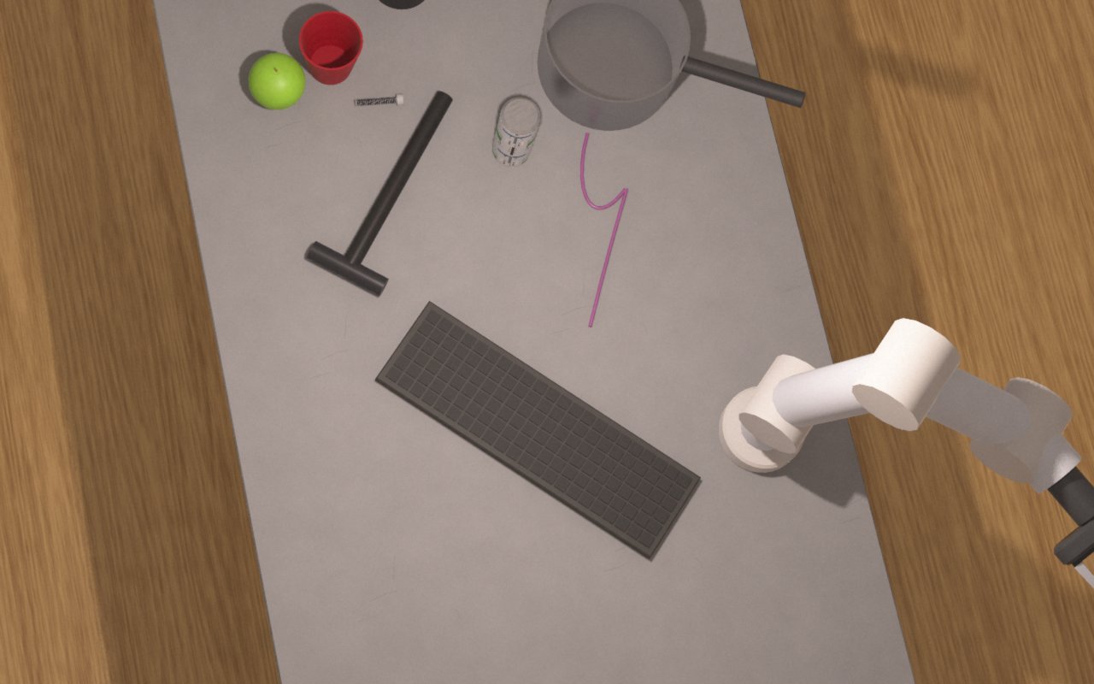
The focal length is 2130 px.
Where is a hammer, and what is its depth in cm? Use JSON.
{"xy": [382, 206], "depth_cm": 286.9}
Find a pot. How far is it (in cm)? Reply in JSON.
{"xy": [626, 61], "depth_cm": 298.6}
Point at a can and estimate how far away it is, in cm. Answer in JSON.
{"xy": [515, 132], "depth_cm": 280.4}
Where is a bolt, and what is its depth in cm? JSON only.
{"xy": [377, 101], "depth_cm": 292.2}
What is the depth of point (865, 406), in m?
2.414
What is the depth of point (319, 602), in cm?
274.8
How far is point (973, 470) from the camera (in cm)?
364.9
